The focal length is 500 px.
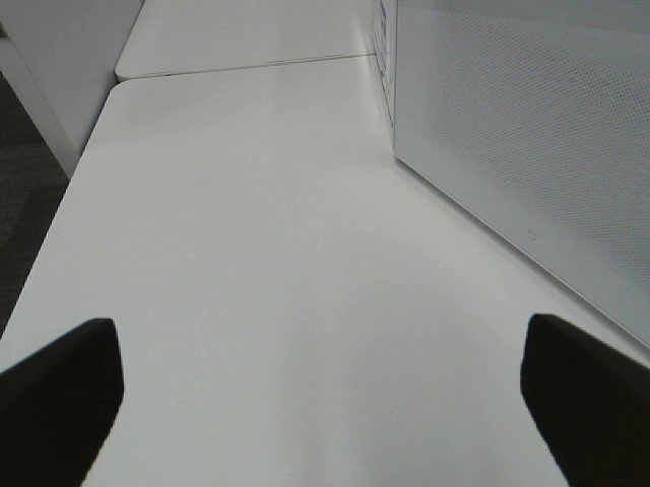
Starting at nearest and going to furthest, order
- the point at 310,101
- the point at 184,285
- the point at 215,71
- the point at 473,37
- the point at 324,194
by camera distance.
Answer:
the point at 473,37
the point at 184,285
the point at 324,194
the point at 310,101
the point at 215,71

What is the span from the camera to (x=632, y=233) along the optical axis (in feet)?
1.06

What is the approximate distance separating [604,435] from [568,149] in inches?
11.01

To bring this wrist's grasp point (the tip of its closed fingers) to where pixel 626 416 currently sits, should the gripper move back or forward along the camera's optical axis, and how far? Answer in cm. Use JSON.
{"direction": "back", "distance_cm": 3.5}

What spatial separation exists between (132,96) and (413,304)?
1.540ft

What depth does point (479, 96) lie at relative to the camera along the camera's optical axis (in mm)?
384

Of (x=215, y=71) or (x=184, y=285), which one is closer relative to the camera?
(x=184, y=285)

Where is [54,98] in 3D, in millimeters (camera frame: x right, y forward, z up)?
(-297, 559, 135)

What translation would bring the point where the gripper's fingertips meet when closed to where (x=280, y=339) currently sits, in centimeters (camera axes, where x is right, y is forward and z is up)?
(-3.4, 28.3, -6.3)

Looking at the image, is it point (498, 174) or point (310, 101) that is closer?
point (498, 174)

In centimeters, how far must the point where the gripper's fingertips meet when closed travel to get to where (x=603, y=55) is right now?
25.7

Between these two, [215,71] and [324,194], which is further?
[215,71]

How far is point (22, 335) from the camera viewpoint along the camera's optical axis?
16.91 inches

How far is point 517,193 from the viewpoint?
39.6 cm

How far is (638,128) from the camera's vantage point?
0.28 meters

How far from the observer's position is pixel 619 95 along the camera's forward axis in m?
0.29

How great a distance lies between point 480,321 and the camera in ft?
1.31

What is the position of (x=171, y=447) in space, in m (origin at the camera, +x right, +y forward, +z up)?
(-0.107, 0.355, -0.159)

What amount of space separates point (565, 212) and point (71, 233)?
44.9cm

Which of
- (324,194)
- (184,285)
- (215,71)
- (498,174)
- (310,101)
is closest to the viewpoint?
(498,174)

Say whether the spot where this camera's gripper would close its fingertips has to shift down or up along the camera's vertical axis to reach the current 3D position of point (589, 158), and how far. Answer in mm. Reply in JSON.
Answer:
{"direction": "up", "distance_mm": 72}

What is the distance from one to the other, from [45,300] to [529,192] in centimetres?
42.1

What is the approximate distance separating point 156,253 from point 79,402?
39.1cm

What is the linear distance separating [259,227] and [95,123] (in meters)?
0.30

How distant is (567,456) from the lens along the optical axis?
10.4 centimetres

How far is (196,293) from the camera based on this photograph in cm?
44.2

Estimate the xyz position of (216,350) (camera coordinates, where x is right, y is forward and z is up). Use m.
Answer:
(-0.085, 0.403, -0.104)
